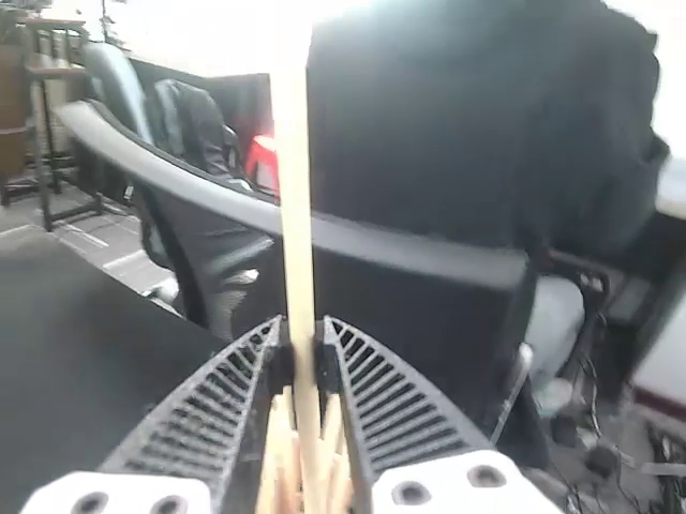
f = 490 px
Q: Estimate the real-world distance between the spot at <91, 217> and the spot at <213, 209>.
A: 181.3 centimeters
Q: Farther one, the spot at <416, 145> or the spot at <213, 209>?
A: The spot at <416, 145> is the more distant one.
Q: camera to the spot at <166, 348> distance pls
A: 44.5 centimeters, roughly.
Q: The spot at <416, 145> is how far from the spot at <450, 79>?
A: That's roughly 6.5 centimeters.
